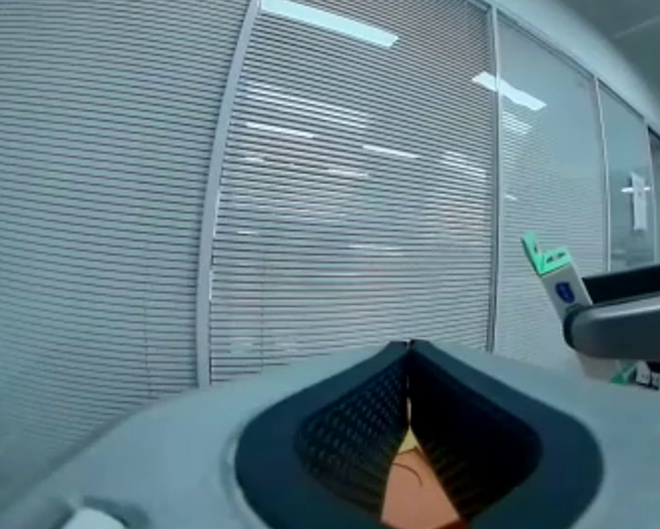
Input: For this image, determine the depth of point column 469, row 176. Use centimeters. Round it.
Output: Roughly 112 cm.
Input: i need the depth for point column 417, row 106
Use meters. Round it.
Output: Roughly 1.03 m.
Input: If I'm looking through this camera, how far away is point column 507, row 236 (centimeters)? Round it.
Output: Roughly 120 cm.
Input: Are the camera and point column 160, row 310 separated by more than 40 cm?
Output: Yep.
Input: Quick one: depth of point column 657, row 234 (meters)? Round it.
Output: Roughly 1.77 m.
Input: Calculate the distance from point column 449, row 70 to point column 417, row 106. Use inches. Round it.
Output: Roughly 11 in.
